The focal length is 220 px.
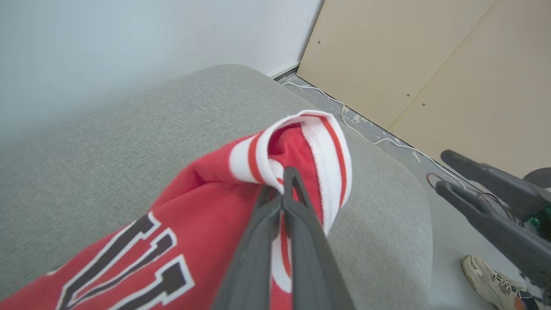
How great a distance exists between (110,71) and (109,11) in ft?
0.330

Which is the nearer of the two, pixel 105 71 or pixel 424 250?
pixel 424 250

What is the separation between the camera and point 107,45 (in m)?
0.357

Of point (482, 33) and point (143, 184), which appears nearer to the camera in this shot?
point (143, 184)

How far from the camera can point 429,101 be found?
2.584 ft

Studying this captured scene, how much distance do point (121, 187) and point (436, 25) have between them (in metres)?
0.900

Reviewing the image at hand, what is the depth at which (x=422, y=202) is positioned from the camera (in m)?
0.377

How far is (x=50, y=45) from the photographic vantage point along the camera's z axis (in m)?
0.293

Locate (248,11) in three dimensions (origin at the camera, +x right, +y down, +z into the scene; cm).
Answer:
(-7.5, -39.6, 59.3)

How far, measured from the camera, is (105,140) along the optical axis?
0.895 ft

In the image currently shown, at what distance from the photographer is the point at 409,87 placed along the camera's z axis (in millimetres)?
794

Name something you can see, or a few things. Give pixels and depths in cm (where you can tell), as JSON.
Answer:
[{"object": "beige panel", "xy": [440, 59], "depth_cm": 69.3}, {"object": "garment", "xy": [303, 148]}]

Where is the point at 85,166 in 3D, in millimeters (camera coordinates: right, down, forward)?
(-211, 13, 239)

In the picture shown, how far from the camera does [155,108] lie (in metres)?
0.335

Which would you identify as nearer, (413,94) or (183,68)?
(183,68)

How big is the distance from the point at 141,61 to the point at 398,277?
55.9 centimetres

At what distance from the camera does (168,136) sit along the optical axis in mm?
297

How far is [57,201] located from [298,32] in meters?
0.959
